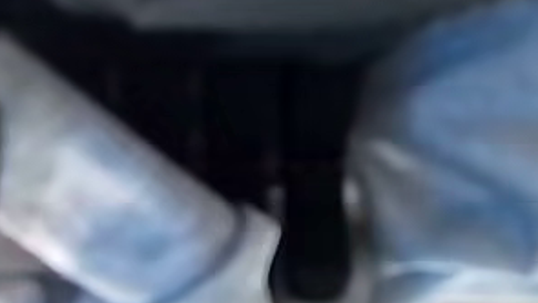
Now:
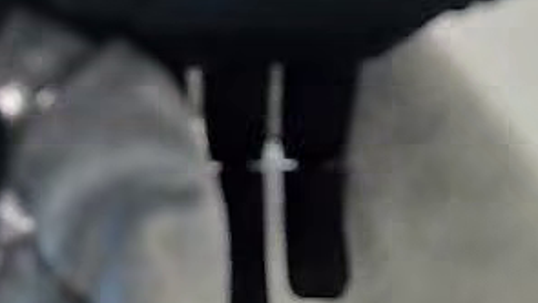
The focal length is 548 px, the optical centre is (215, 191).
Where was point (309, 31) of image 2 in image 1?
on the gripper
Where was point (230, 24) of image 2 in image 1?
on the gripper
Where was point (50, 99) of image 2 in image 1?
moved
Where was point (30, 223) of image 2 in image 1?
moved
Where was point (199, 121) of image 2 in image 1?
moved
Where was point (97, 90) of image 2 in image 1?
moved
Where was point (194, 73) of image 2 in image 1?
moved
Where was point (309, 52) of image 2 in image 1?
on the gripper
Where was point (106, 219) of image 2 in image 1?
moved
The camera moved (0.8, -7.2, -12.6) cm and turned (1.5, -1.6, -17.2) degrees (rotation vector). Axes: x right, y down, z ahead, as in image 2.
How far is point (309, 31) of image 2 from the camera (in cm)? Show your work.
Same point in image 1: it moves with the camera, so can't triangulate
Depth by eye ≈ 6.5 cm
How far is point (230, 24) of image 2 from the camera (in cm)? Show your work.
Same point in image 1: it moves with the camera, so can't triangulate
Depth by eye ≈ 6.2 cm
